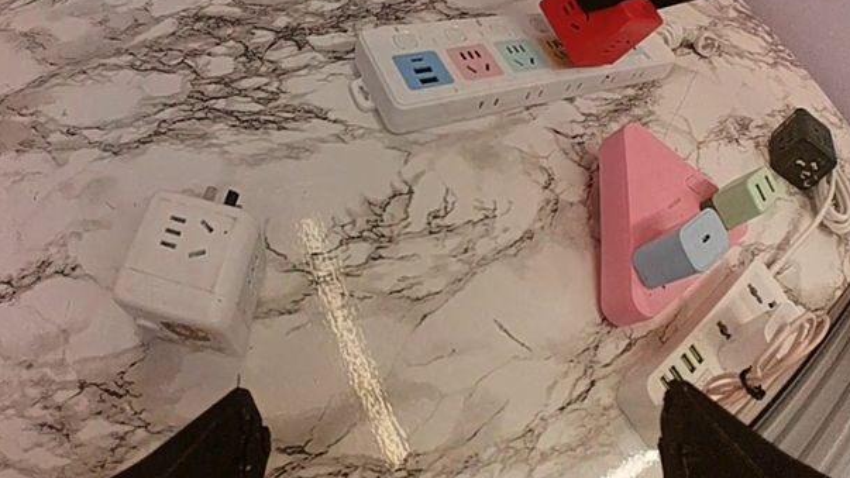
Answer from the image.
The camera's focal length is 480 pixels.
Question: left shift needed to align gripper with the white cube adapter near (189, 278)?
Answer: yes

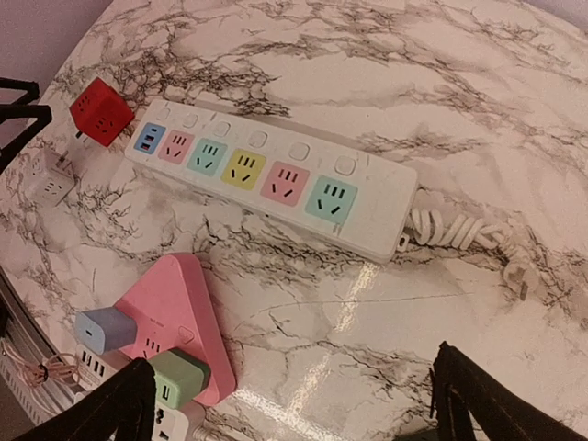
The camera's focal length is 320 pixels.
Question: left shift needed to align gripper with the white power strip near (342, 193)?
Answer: no

